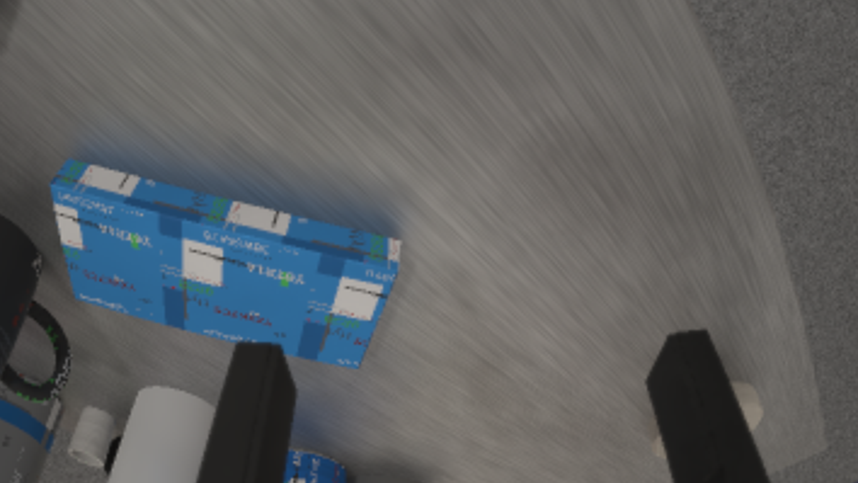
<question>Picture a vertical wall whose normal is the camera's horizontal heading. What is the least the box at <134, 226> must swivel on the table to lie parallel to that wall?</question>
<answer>Around 18°.</answer>
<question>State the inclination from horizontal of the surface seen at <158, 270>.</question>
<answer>Around 0°.</answer>
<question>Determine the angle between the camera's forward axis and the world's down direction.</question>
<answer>Around 44°.</answer>
